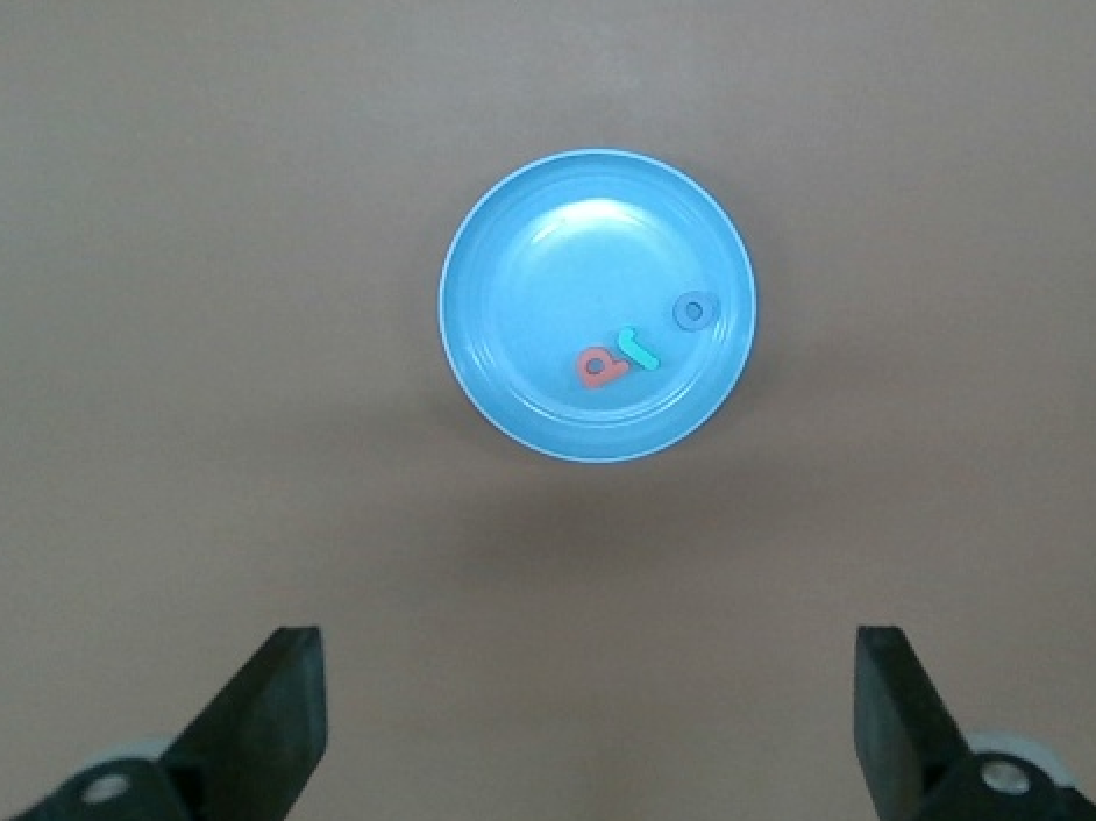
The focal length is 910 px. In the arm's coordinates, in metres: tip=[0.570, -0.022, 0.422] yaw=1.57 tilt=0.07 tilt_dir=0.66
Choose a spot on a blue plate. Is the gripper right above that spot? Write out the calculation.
Blue plate: pixel (599, 284)
Where the gripper would land: (604, 306)
Offset right in the picture ≈ -0.003 m
Offset up in the picture ≈ 0.014 m
Picture right, in the arm's axes = (cos(yaw), sin(yaw)) = (cos(1.57), sin(1.57)) = (0.001, 1.000)
Picture up, in the arm's axes = (-sin(yaw), cos(yaw)) = (-1.000, 0.001)
Move = offset right × picture right + offset up × picture up = -0.003 × (0.001, 1.000) + 0.014 × (-1.000, 0.001) = (-0.014, -0.003) m
New position = tip + move = (0.570, -0.022) + (-0.014, -0.003) = (0.556, -0.025) m
Distance to move = √((-0.014)² + (-0.003)²) = 0.014 m
Lined up (within 0.02 m)? 0.014 < 0.02, so yes
